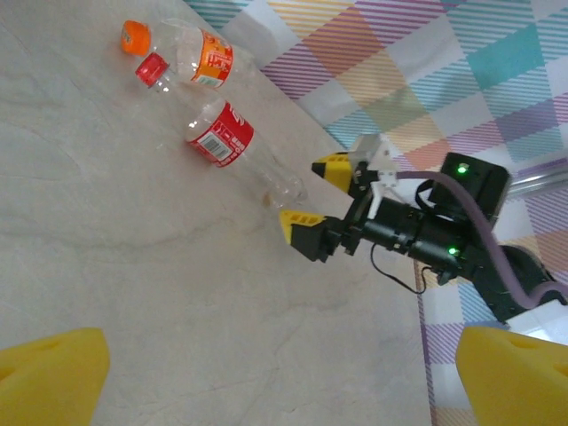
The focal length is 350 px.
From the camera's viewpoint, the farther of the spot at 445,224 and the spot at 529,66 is the spot at 529,66.
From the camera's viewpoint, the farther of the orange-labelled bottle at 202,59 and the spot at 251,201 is the spot at 251,201.
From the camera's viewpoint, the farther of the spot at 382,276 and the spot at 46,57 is the spot at 382,276.
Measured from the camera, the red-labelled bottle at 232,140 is 368 mm away.
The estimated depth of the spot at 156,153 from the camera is 357 mm.
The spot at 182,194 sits 368 mm from the camera.
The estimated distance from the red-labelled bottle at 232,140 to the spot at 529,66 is 483 mm.
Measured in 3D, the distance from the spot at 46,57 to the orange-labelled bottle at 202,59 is 147 mm.
